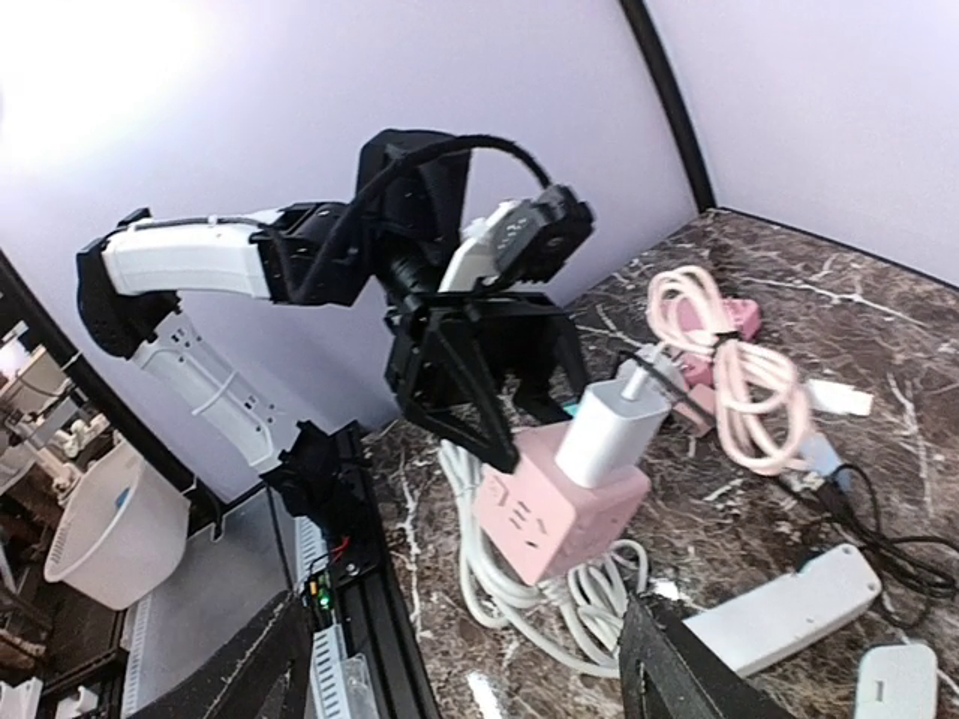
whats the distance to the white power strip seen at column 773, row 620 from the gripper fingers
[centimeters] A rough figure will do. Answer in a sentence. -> The Euclidean distance from the gripper fingertips to the white power strip seen at column 773, row 620 is 30 centimeters.
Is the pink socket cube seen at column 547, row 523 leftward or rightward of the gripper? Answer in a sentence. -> The pink socket cube seen at column 547, row 523 is positioned to the gripper's right.
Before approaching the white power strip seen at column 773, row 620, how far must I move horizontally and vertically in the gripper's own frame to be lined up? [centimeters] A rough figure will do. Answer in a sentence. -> The alignment correction needed for the white power strip seen at column 773, row 620 in gripper coordinates is 21 centimeters to the right and 19 centimeters down.
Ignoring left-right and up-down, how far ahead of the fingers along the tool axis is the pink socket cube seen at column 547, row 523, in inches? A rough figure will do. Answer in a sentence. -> The forward offset of the pink socket cube seen at column 547, row 523 from the gripper's fingertips along the approach axis is 4 inches.
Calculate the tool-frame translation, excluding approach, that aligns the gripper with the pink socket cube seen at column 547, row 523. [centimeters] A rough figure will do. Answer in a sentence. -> The alignment correction needed for the pink socket cube seen at column 547, row 523 in the gripper frame is 4 centimeters to the right and 8 centimeters down.
